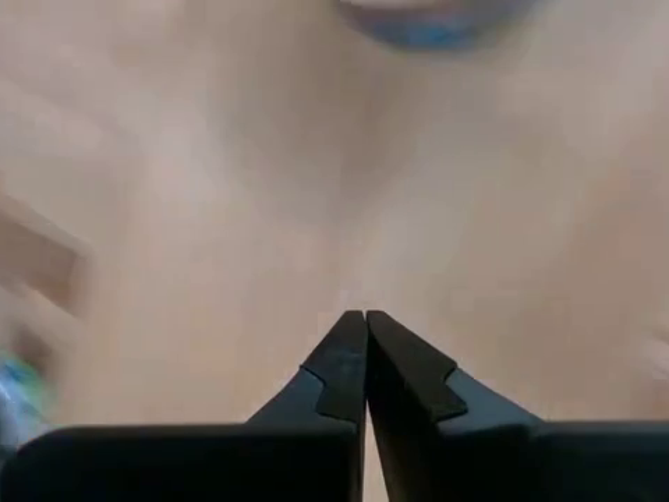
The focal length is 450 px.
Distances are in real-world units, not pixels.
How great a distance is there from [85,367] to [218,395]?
9.5cm

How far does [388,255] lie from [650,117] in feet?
0.330

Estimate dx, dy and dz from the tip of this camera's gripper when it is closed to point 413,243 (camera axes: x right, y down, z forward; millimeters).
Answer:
(23, -22, 73)

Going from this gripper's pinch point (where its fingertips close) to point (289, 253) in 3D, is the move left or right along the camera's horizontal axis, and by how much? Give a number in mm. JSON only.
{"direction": "left", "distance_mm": 29}

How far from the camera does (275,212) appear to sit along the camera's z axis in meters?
0.205

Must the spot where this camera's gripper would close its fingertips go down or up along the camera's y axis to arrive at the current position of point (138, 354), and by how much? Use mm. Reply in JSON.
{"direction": "down", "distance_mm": 36}

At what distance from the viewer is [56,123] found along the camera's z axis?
261mm

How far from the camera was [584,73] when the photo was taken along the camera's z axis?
15.7 cm

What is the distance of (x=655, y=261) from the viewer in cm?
15.0

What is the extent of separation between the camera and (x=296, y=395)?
0.066 meters

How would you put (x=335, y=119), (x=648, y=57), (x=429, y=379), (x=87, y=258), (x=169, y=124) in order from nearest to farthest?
(x=429, y=379) → (x=648, y=57) → (x=335, y=119) → (x=169, y=124) → (x=87, y=258)

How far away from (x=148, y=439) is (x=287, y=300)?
0.170 m

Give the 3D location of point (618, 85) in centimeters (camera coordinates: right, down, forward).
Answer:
(9.6, -5.6, 15.4)

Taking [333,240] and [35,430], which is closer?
[333,240]

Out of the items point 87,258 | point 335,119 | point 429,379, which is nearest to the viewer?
point 429,379

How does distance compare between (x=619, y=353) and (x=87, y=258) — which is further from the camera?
(x=87, y=258)

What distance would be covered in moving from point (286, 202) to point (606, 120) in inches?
4.96

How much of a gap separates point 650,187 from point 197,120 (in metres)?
0.193

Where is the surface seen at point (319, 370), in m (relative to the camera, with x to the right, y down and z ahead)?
(-0.002, 0.019, 0.074)

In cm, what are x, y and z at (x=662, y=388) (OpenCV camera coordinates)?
(12.0, 5.0, 16.6)

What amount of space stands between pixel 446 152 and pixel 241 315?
0.117 meters

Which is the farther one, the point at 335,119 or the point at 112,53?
the point at 112,53

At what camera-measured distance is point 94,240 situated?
25.4 centimetres

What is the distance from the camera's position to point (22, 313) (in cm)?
27.7

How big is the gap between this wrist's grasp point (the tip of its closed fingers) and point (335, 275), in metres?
0.087

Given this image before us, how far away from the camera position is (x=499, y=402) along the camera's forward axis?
6.4 cm

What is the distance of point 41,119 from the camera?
0.265 m
